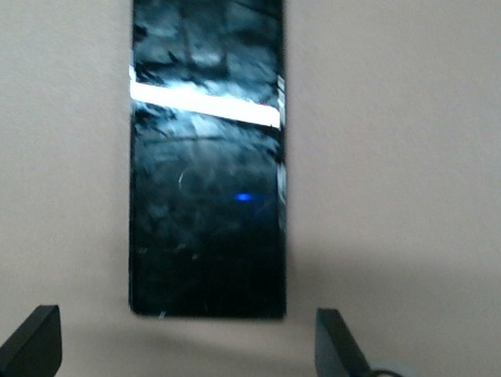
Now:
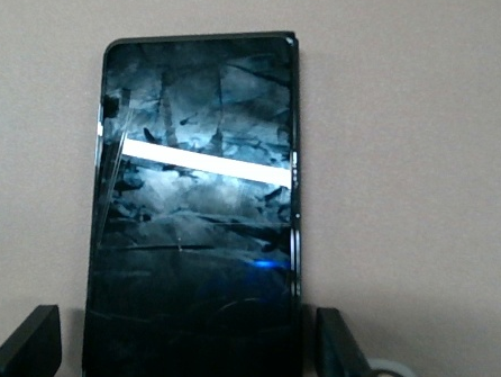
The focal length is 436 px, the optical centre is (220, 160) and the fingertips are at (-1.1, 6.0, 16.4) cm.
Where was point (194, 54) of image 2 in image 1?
out of view
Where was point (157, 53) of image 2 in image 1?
out of view
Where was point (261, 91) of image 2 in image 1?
[257, 24]
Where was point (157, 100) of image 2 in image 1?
[177, 29]
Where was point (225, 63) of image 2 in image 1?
out of view
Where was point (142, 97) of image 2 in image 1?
[165, 26]
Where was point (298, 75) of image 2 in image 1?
[284, 14]
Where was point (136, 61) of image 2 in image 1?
out of view
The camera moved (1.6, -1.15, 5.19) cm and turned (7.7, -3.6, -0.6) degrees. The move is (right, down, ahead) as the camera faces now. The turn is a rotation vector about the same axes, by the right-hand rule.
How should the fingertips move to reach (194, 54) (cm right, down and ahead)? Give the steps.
In image 1: out of view, so can't triangulate
Estimated depth ≈ 15.8 cm
Right of the camera = (x − centre x) × depth ÷ focal length = (194 − 220) × 15.8 ÷ 436 = -0.9 cm
Down from the camera = (y − centre y) × depth ÷ focal length = (54 − 160) × 15.8 ÷ 436 = -3.8 cm
Offset = (right, down, depth) − fingertips = (-0.9, -3.8, 15.8) − (-1.1, 6.0, 16.4) = (0.2, -9.8, -0.6) cm
Between the fingers? no
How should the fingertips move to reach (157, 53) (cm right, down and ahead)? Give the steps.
In image 1: out of view, so can't triangulate
Estimated depth ≈ 16.0 cm
Right of the camera = (x − centre x) × depth ÷ focal length = (157 − 220) × 16.0 ÷ 436 = -2.3 cm
Down from the camera = (y − centre y) × depth ÷ focal length = (53 − 160) × 16.0 ÷ 436 = -3.9 cm
Offset = (right, down, depth) − fingertips = (-2.3, -3.9, 16.0) − (-1.1, 6.0, 16.4) = (-1.2, -9.9, -0.4) cm
Between the fingers? no
